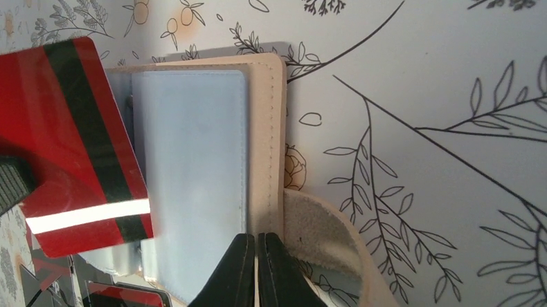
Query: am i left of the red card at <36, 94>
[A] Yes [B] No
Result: B
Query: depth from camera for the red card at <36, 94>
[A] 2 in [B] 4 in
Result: B
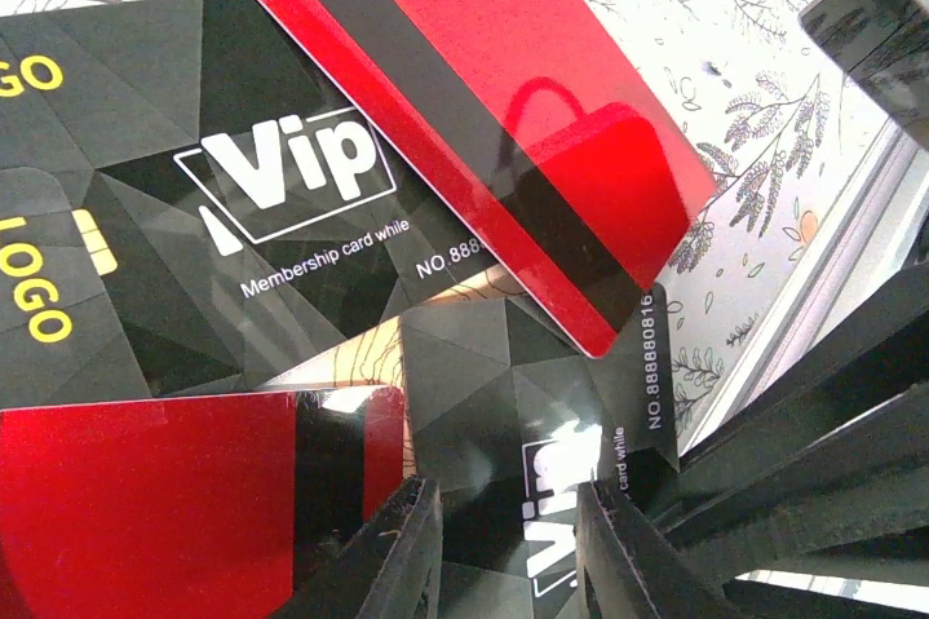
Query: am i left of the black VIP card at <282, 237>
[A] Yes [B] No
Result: B
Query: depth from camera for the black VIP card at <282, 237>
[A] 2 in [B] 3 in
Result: B
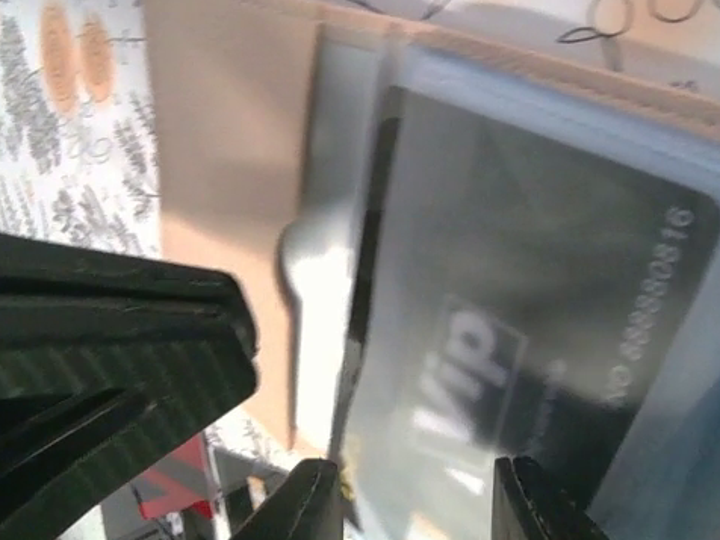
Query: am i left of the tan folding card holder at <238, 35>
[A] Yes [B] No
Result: B
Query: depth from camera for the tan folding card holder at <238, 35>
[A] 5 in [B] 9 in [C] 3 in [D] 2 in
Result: A
